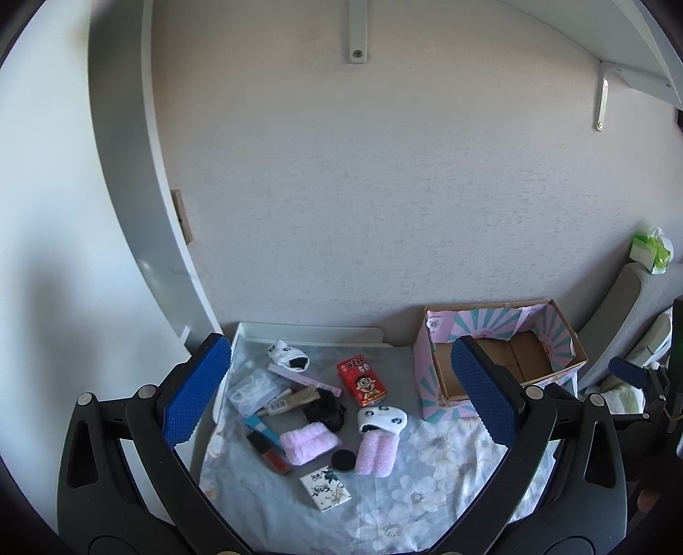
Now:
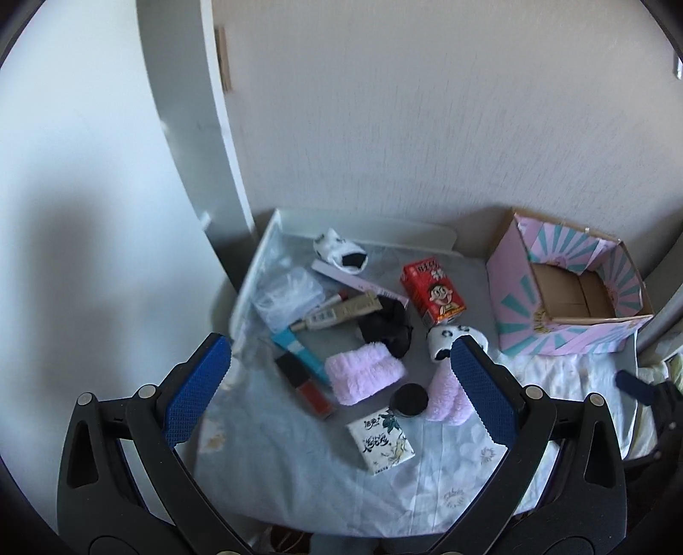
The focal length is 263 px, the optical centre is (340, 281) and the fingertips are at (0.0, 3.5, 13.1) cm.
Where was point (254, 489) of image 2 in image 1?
[240, 526]
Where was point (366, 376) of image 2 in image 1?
[307, 446]
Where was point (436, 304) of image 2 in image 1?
[361, 392]
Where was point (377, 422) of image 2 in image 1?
[320, 476]
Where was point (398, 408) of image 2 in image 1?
[335, 466]
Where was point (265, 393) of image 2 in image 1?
[242, 458]
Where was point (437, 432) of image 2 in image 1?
[370, 483]
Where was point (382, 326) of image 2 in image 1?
[319, 411]
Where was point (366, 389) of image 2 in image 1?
[308, 454]
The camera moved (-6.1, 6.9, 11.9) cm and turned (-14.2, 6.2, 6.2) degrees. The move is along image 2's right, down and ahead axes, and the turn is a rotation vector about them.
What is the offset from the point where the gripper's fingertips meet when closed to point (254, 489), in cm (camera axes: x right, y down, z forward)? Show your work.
In image 1: (240, 526)
Lens distortion: too large to triangulate
Depth by eye ~ 20.6 cm
Right of the camera ~ -9.3 cm
Down from the camera ~ 22.6 cm
From the fingertips = (right, down, depth) - fingertips = (-9.3, 22.6, 20.6) - (0.0, 3.5, 13.1) = (-9.3, 19.1, 7.5) cm
Between the fingers? no
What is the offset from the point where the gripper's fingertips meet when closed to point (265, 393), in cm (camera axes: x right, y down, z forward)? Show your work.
In image 1: (242, 458)
Lens distortion: too large to triangulate
Depth by eye ~ 27.6 cm
Right of the camera ~ -8.6 cm
Down from the camera ~ 13.0 cm
From the fingertips = (right, down, depth) - fingertips = (-8.6, 13.0, 27.6) - (0.0, 3.5, 13.1) = (-8.6, 9.5, 14.5) cm
Between the fingers? no
